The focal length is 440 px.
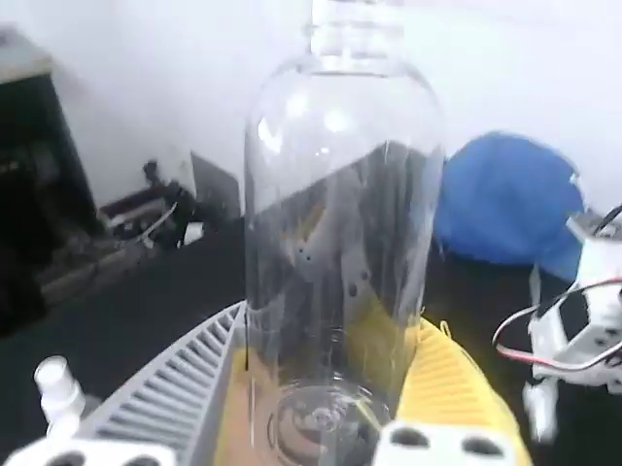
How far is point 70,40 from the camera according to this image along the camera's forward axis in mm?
1407

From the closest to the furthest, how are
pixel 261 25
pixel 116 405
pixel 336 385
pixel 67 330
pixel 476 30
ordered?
pixel 116 405, pixel 336 385, pixel 67 330, pixel 476 30, pixel 261 25

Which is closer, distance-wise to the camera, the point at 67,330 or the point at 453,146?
the point at 67,330

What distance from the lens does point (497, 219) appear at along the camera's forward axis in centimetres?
47.9

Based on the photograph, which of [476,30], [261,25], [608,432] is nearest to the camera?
[608,432]

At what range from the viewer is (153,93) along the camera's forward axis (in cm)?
137.6

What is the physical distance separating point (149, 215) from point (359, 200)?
159.7cm

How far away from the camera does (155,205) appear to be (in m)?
1.625

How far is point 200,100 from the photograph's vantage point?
1.196 meters

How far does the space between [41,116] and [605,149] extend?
1487mm

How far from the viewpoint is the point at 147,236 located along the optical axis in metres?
1.519

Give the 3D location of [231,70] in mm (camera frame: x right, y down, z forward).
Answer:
(-158, -368, 1040)

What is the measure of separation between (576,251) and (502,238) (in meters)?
0.083

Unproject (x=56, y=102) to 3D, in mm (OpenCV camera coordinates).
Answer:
(-766, -394, 1403)

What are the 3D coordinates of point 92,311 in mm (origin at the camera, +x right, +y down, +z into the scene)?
(-239, 98, 514)

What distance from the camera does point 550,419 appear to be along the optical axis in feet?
1.214

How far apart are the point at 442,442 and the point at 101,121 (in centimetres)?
168.6

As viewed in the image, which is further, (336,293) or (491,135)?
(491,135)

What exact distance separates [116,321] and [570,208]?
51.3 cm

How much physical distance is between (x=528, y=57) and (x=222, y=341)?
618mm

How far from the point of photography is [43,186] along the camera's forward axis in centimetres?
150.3

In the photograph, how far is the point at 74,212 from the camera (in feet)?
5.292
